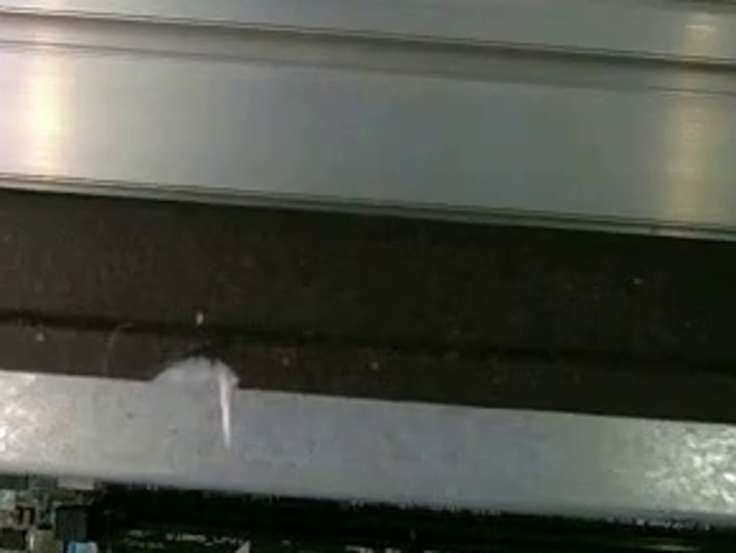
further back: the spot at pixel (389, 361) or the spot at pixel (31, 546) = The spot at pixel (31, 546)
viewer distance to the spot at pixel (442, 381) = 6.6 centimeters
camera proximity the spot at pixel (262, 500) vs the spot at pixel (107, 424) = The spot at pixel (107, 424)
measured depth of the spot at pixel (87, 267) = 6.4 centimeters
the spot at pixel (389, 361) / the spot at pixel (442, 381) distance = 0.4 centimeters
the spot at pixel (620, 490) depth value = 6.7 centimeters
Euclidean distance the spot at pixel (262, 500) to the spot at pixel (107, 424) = 15.2 centimeters
